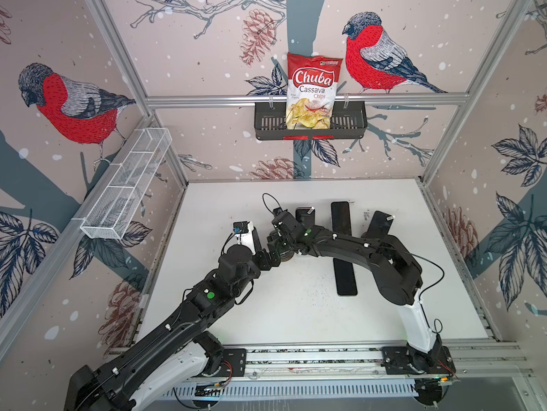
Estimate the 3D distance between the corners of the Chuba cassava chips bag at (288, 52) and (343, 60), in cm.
18.5
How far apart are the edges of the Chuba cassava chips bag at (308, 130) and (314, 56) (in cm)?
24.0
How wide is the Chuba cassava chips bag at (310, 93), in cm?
16.7
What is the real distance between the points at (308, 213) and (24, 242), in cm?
72.9
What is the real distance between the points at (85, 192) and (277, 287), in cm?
64.4
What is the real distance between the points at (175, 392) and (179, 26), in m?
1.082
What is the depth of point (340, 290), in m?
0.894
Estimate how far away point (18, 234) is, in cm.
53.3
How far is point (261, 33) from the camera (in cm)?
81.8
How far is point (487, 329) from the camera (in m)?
0.821
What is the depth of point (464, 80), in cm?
91.5
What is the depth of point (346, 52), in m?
0.860
